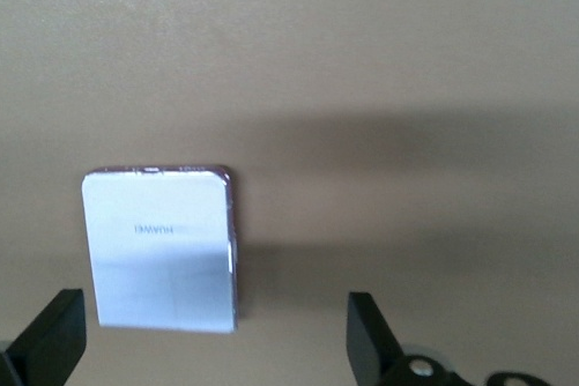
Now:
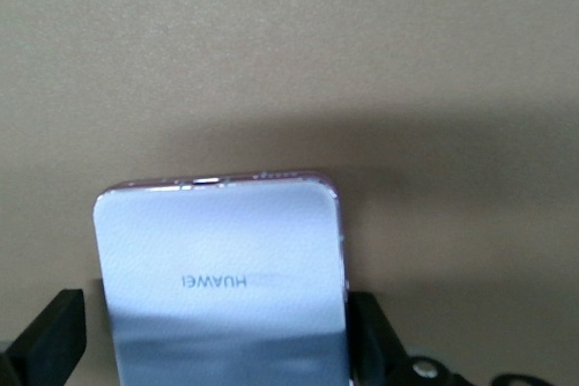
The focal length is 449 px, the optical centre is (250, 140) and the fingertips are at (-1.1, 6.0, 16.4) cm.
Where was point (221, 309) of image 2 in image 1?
[157, 245]
